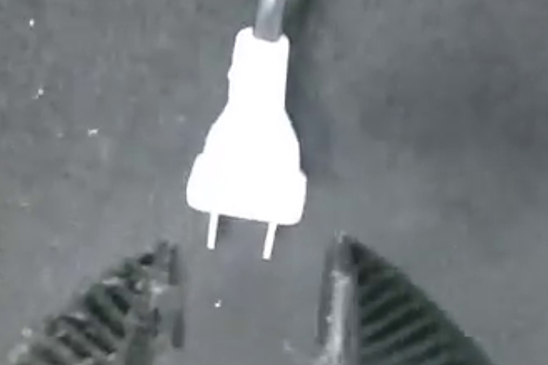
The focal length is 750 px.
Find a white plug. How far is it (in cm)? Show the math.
Pixel: (245, 175)
Endpoints: (208, 133), (299, 154)
Size in pixels = √((299 - 208)² + (154 - 133)²) = 93 px
Actual size ≈ 2.0 cm
Distance from the camera = focal length · actual size / size in pixels = 750 · 2.0 / 93 = 16.1 cm
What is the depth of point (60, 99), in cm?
16.0
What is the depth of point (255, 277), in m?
0.181
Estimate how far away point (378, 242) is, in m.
0.173
